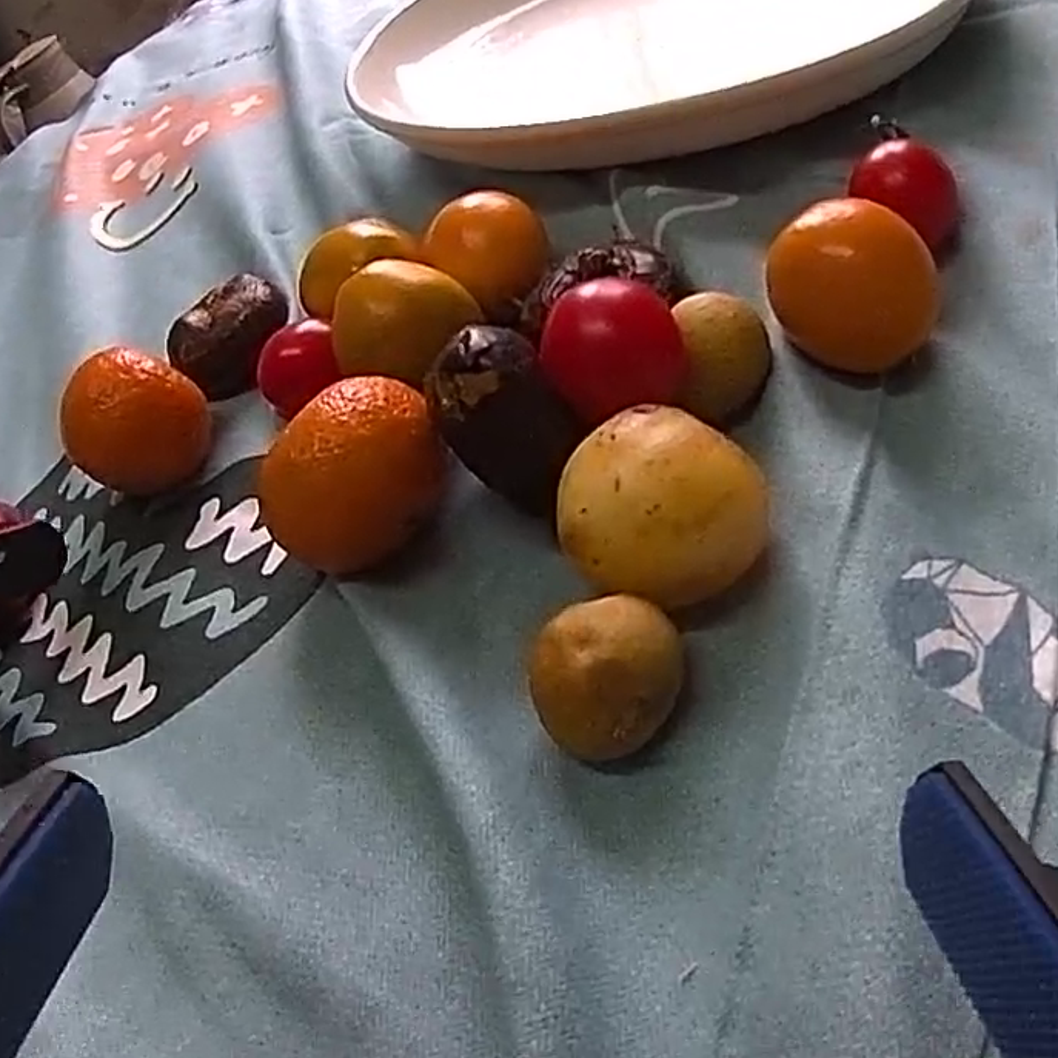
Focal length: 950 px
Input: For a two-finger grasp, how wide is the small yellow fruit seen at (607, 673)? [m] Just the number.
Output: 0.027
Input: Depth of the small yellow fruit seen at (607, 673) from the viewer? [m] Just the number.
Output: 0.152
